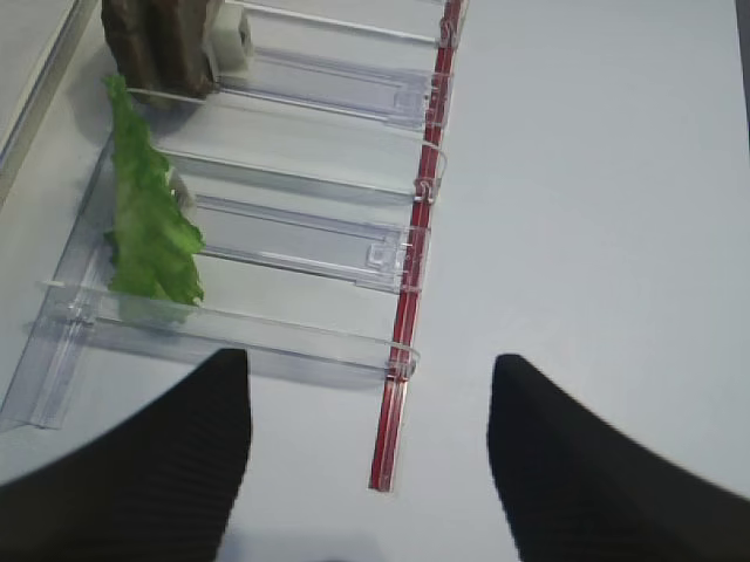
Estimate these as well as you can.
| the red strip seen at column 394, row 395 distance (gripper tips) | 17.7 cm. |
